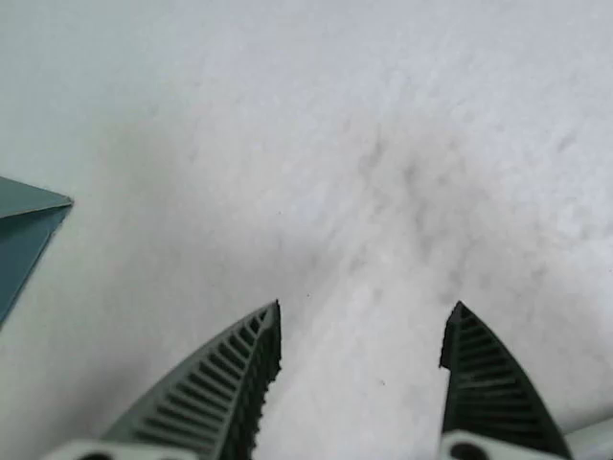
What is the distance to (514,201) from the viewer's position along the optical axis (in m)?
0.209

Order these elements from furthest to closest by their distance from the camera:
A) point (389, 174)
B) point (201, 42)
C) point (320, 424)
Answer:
point (201, 42)
point (389, 174)
point (320, 424)

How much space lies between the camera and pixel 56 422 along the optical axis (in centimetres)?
18.1

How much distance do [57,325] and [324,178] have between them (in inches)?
5.56

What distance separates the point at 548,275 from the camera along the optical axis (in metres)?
0.195

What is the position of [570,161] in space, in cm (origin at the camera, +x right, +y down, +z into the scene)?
(13.1, -3.5, 21.6)

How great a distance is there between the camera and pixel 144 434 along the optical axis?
7.8 cm

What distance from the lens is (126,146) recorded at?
0.230 metres

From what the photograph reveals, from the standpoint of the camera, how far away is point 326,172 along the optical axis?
0.721ft

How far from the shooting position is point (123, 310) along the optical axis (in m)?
0.198

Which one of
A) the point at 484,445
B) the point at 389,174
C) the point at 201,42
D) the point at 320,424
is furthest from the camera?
the point at 201,42

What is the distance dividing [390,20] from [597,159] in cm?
13.6

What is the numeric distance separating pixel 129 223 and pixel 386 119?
142 mm

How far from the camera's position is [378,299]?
19.4 centimetres

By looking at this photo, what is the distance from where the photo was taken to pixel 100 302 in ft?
0.655

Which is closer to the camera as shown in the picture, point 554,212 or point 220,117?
point 554,212

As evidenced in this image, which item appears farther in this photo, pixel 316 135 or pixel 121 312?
pixel 316 135

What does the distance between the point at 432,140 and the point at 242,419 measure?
178 millimetres

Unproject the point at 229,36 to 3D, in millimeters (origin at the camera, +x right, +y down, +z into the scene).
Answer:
(-46, -115, 256)

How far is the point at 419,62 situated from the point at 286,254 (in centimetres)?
13.3

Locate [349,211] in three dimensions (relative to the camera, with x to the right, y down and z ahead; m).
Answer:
(0.020, -0.010, 0.211)

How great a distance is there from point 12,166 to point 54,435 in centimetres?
13.8

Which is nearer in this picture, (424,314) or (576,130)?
(424,314)
